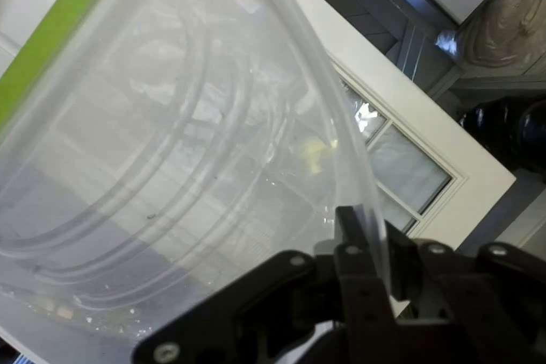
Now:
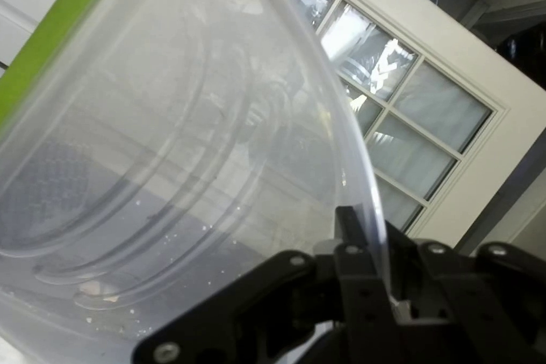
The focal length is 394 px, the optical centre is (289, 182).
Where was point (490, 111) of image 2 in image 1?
[450, 177]
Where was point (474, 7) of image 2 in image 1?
[450, 72]
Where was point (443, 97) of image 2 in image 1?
[406, 162]
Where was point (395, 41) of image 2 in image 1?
[366, 104]
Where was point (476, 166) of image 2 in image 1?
[434, 226]
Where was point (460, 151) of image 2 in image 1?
[420, 213]
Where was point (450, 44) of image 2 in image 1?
[416, 113]
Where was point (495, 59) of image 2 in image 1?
[456, 130]
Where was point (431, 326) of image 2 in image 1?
on the gripper
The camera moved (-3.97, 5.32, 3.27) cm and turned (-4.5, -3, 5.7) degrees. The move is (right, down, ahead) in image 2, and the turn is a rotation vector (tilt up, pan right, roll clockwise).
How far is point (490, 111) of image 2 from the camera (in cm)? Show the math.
Same point in image 1: (450, 177)
Lens distortion: small
With the camera's turn undone = (450, 177) rotated by (4.5, 3, -5.7) degrees = (473, 128)
Shift in x = 473 - 490 = -17 px
Pixels from centre = 473 - 289 = 184 px
Depth = (focal length * move right - pixels from centre * move ahead) / shift = (394 * (-3.97) - 184 * 3.27) / (-17) = (-1564.18 - 601.68) / (-17) = -2165.86 / (-17) = 127.4 cm
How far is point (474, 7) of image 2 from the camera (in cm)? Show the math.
Same point in image 1: (450, 72)
Lens distortion: small
With the camera's turn undone = (450, 72) rotated by (4.5, 3, -5.7) degrees = (465, 17)
Shift in y = 17 - 7 = 10 px
Pixels from centre = 17 - 182 = -165 px
Depth = (focal length * move down - pixels from centre * move ahead) / shift = (394 * 5.32 - (-165) * 3.27) / 10 = (2096.08 - (-539.55)) / 10 = 2635.63 / 10 = 263.6 cm
